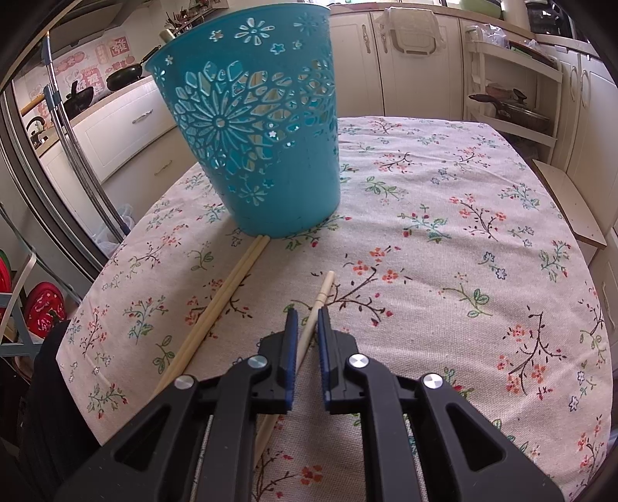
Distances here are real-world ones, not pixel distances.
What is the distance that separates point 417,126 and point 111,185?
123.2 centimetres

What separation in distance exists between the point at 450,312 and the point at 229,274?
0.477 ft

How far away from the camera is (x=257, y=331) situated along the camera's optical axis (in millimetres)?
133

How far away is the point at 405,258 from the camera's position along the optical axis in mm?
146

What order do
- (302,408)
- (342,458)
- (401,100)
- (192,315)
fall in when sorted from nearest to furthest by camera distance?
(342,458) → (302,408) → (192,315) → (401,100)

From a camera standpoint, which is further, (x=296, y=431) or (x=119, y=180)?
(x=119, y=180)

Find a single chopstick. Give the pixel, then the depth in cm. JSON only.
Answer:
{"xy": [323, 287], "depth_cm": 14.4}

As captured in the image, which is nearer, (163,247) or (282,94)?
(282,94)

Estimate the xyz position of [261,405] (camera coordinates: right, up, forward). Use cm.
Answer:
(-1.5, -4.7, 6.5)

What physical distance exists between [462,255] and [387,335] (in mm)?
78

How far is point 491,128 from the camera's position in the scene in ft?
0.85

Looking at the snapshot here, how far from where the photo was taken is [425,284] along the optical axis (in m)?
0.13

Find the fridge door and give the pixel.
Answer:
(58, 173)

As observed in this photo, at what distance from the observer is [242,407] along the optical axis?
0.06 meters

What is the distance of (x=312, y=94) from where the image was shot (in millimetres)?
113

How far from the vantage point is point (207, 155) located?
0.13m

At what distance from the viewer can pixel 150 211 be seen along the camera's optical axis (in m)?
0.28

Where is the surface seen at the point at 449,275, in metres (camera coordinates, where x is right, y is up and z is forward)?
(0.088, -0.010, 0.129)

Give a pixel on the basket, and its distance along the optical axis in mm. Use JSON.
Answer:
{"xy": [262, 154], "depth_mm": 129}

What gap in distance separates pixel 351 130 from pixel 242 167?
0.784 feet

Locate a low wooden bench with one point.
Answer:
(572,205)
